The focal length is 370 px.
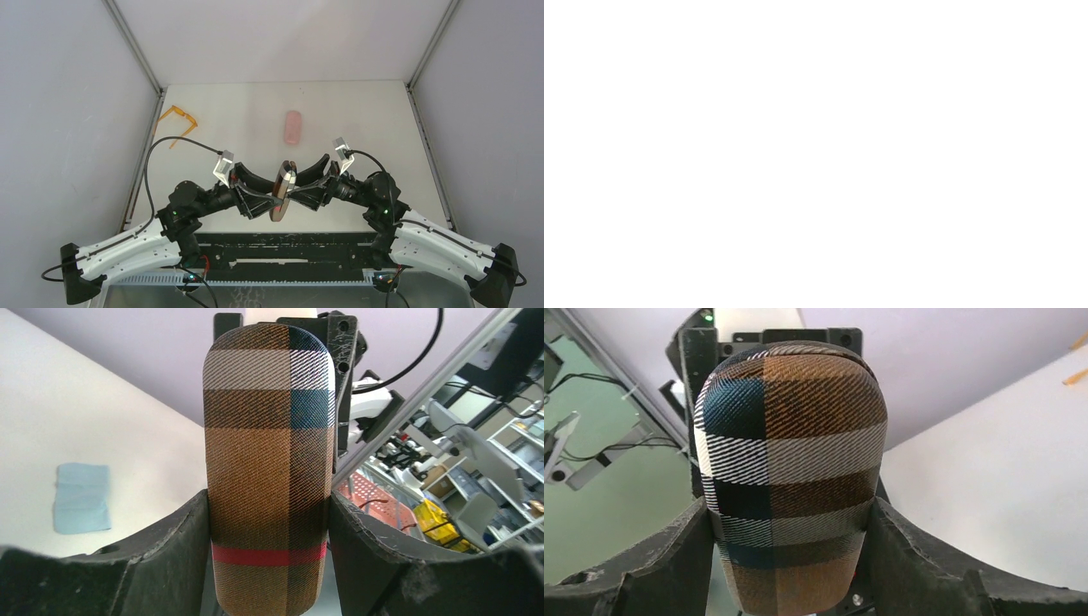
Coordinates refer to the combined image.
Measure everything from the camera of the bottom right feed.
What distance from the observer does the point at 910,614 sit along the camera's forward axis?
0.088m

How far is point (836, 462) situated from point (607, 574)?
6.7 centimetres

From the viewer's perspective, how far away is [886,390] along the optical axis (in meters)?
0.772

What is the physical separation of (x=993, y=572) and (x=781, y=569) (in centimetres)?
7.4

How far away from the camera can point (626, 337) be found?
2.268 ft

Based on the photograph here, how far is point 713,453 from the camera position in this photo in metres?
0.112

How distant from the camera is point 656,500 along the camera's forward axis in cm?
117.4

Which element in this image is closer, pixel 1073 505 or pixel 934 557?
pixel 934 557

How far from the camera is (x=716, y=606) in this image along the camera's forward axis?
0.671 m

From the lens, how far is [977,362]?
752mm

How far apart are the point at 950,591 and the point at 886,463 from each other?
67.9cm

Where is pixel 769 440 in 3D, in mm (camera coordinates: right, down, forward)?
(-13, -6, 105)

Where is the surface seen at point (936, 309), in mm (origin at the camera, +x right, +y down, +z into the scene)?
(224, -285, 700)

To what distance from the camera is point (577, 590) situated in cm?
5.9

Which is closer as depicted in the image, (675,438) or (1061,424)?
(1061,424)

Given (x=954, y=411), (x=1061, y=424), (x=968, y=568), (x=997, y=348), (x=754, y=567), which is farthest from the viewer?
(x=954, y=411)

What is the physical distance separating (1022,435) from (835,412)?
58.4 cm

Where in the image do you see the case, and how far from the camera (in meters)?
(796,477), 0.112 meters
